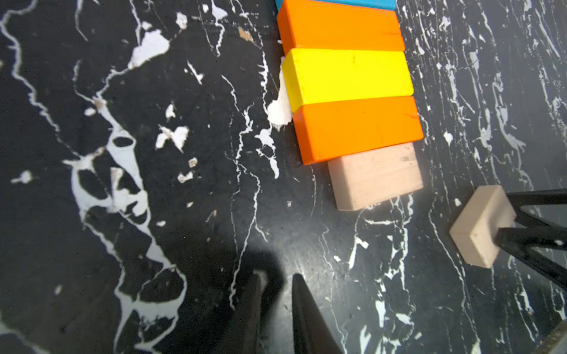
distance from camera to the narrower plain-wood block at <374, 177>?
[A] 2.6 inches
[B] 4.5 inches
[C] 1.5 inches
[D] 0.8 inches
[B]

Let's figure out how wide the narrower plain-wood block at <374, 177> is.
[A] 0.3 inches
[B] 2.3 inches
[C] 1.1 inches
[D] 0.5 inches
[C]

